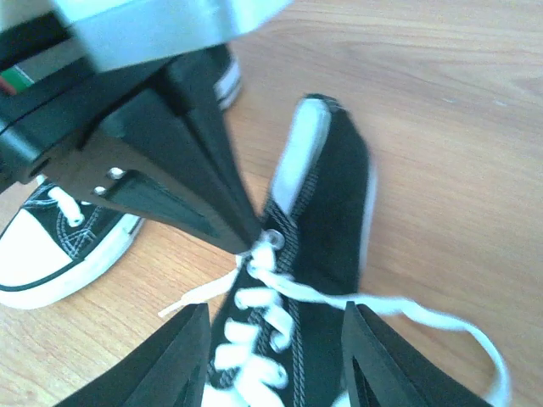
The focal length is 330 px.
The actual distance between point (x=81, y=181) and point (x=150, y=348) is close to 0.080 meters.
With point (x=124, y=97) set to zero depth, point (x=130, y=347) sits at 0.126 meters.
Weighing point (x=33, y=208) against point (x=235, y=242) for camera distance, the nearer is point (x=235, y=242).
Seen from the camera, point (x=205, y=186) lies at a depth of 0.118 meters.
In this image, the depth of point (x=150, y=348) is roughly 0.065 meters.
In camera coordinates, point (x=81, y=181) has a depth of 0.120 meters.
